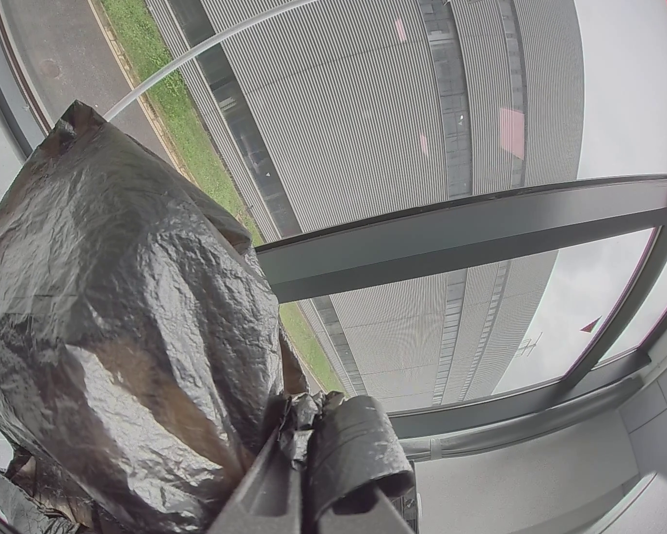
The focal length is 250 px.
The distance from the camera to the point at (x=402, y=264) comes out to 52.0cm.
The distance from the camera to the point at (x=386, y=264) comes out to 52.0cm.
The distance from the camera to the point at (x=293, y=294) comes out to 56.4cm.
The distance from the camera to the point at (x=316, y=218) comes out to 93.8cm.
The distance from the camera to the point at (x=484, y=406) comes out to 146.4cm.
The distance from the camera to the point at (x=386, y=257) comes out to 52.3cm.
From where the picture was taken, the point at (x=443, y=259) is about 50.8cm away.
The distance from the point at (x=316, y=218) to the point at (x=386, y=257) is 47.9cm.
